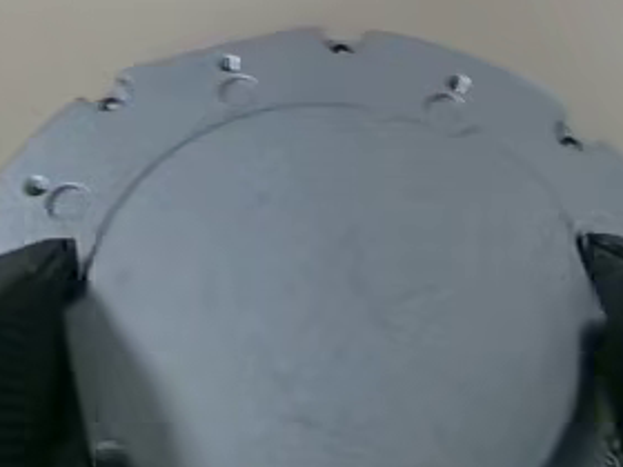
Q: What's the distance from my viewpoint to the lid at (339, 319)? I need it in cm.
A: 9.5 centimetres
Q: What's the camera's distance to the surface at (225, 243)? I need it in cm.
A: 9.8 centimetres
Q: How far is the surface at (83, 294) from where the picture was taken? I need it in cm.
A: 9.5 centimetres
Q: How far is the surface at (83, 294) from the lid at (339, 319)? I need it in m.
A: 0.028 metres
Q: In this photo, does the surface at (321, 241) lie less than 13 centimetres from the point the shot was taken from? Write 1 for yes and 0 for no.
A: 1
